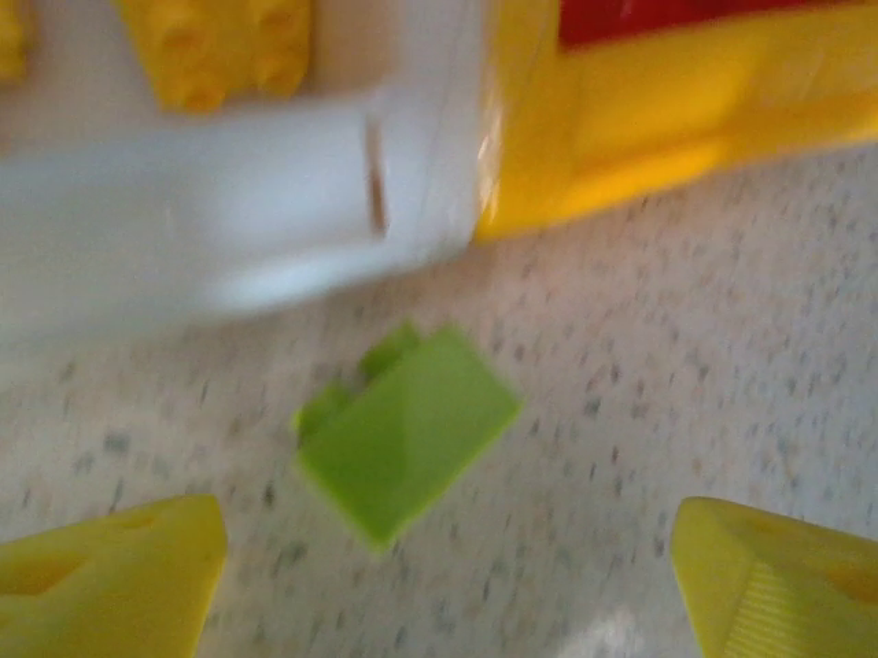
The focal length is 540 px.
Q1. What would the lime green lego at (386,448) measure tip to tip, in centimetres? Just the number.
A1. 3.0

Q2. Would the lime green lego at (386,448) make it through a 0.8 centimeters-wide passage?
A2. no

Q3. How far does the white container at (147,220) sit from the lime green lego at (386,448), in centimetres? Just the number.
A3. 4.5

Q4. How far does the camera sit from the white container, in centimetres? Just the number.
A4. 6.8

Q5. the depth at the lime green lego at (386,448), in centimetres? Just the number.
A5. 7.9

